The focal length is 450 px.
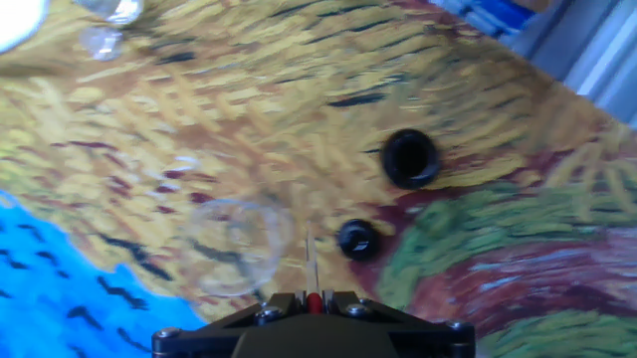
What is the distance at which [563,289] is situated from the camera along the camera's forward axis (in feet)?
1.518

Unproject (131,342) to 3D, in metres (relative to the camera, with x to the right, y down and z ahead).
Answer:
(-0.214, 0.190, 0.510)

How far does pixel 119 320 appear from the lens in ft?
1.676

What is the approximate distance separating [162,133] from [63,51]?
0.146 m

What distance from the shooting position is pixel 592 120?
1.490 ft

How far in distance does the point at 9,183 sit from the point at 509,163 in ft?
1.816

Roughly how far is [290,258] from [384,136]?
166 millimetres

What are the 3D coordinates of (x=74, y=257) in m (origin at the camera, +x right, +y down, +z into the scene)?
(-0.281, 0.093, 0.513)

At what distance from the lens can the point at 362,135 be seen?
47.6 centimetres

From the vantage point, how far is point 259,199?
0.490m

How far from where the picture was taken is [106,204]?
507 millimetres

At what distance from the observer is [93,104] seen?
0.503 metres

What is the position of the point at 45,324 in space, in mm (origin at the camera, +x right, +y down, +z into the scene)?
(-318, 173, 519)

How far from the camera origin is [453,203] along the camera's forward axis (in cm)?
47.0

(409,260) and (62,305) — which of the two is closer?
(409,260)

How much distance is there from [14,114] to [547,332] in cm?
62.8

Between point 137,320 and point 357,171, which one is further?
point 137,320

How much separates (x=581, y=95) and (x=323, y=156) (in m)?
0.267

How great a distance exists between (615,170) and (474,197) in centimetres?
14.0

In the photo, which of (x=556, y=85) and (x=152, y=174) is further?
(x=152, y=174)

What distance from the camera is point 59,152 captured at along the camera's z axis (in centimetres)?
51.0
